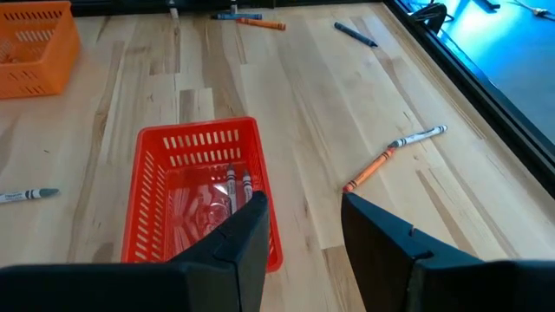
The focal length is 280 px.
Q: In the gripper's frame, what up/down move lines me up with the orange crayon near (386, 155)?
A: 0.059 m down
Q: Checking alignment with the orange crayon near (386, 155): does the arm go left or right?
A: right
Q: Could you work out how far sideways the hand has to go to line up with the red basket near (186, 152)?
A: 0.113 m to the left
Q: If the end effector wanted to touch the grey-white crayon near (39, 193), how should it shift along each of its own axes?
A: 0.258 m to the left, 0.078 m down, 0.153 m forward
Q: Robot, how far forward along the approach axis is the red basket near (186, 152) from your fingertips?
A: about 0.180 m
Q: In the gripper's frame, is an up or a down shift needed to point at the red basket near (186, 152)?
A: down
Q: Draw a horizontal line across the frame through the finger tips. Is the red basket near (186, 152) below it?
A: no
